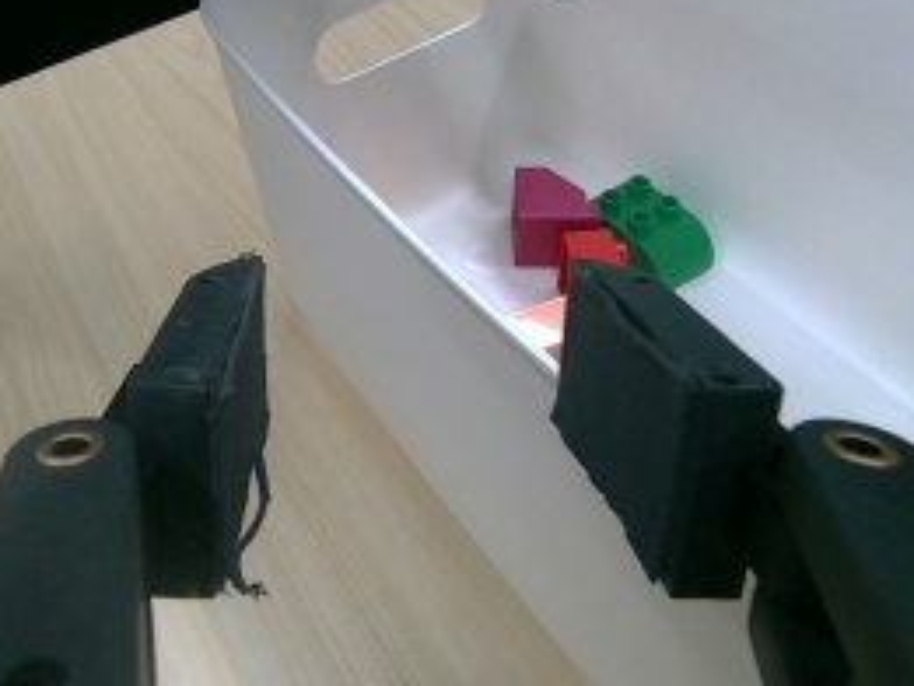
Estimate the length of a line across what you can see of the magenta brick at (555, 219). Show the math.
Real size ~ 3.9 cm
Endpoints: (555, 173), (555, 264)
Size in pixels = 264 - 173 = 91 px
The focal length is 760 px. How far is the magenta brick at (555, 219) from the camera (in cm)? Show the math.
Depth = focal length * real size / size in pixels = 760 * 3.9 / 91 = 32.6 cm
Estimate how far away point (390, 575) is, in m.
0.26
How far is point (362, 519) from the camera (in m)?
0.27
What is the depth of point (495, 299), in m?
0.32
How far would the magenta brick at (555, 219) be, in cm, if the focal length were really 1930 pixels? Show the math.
Depth = focal length * real size / size in pixels = 1930 * 3.9 / 91 = 82.7 cm
